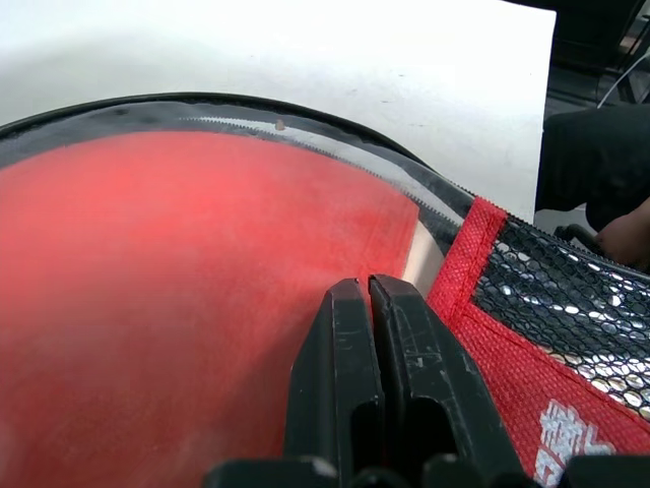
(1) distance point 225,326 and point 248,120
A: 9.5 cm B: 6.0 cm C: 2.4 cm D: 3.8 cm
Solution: A
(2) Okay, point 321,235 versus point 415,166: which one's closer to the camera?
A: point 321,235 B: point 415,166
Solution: A
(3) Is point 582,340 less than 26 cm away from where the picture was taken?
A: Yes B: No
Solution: A
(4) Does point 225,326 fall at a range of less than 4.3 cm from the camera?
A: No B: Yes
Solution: A
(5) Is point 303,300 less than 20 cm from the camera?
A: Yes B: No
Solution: A
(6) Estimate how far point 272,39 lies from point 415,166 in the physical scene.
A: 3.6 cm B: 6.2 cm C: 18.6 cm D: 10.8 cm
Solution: C
